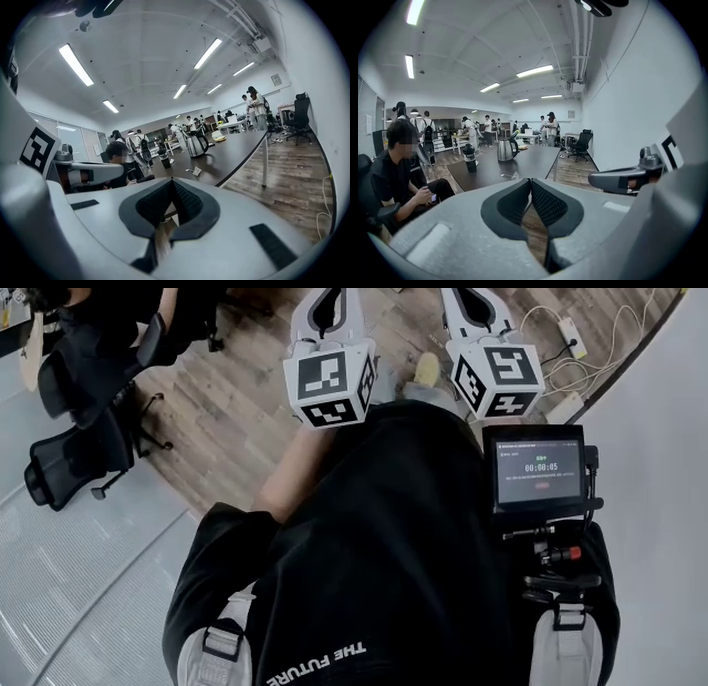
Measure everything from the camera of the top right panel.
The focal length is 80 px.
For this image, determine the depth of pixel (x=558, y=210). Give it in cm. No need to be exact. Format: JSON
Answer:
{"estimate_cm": 6}
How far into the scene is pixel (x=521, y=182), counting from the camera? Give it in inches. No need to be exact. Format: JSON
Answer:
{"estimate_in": 4}
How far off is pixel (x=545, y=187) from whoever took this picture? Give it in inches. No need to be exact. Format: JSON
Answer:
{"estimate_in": 3}
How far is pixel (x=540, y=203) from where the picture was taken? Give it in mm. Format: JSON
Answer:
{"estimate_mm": 83}
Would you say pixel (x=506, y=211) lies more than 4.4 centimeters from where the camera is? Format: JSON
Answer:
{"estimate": true}
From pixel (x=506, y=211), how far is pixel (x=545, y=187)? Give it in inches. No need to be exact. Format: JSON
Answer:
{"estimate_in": 2}
